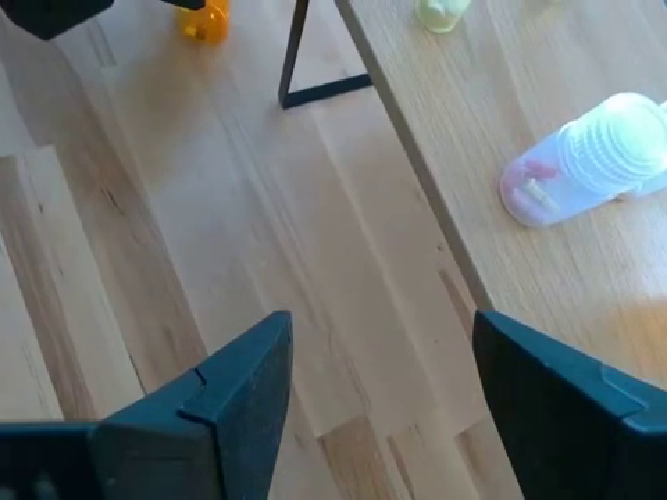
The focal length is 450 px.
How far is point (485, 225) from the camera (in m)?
0.201
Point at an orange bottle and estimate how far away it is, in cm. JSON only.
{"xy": [204, 21], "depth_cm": 33.3}
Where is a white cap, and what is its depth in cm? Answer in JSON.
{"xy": [619, 146], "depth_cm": 15.2}
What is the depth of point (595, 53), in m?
0.249
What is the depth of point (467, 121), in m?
0.212
